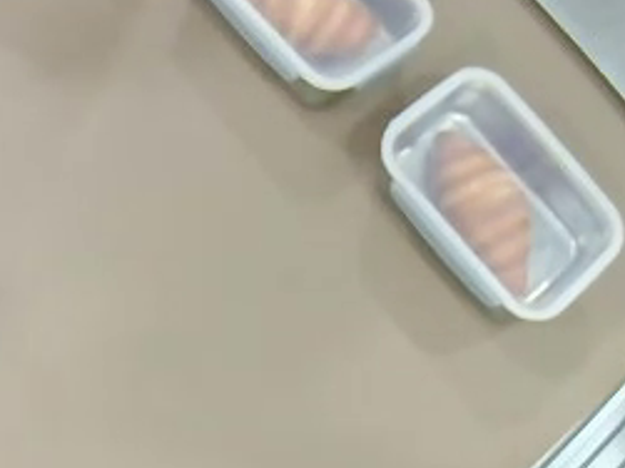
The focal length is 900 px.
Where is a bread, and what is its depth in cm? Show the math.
Pixel: (479, 195)
Endpoints: (433, 144), (529, 256)
Span in pixels = sqrt((529 - 433)^2 + (256 - 144)^2) = 148 px
Actual span: about 12.1 cm
Distance from the camera = focal length * actual span / span in pixels = 900 * 12.1 / 148 = 73.6 cm
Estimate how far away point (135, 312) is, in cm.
67.1
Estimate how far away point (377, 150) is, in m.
0.72
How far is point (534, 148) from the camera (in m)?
0.69
